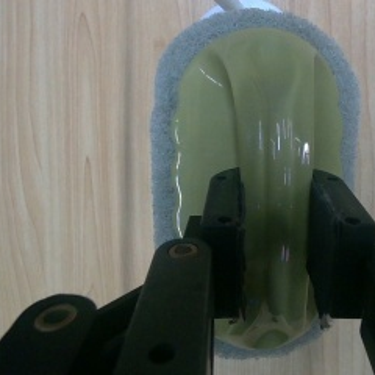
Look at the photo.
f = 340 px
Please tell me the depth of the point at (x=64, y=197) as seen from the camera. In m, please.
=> 0.264
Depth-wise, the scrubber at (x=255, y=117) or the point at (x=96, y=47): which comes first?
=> scrubber at (x=255, y=117)
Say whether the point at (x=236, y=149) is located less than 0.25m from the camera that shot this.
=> Yes.
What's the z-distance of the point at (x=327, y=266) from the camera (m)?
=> 0.077
